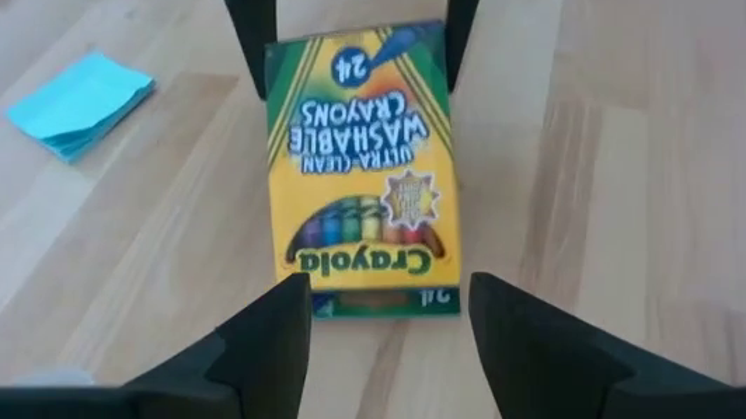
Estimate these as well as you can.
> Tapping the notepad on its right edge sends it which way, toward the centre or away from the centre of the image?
away from the centre
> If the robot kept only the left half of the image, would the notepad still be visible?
yes
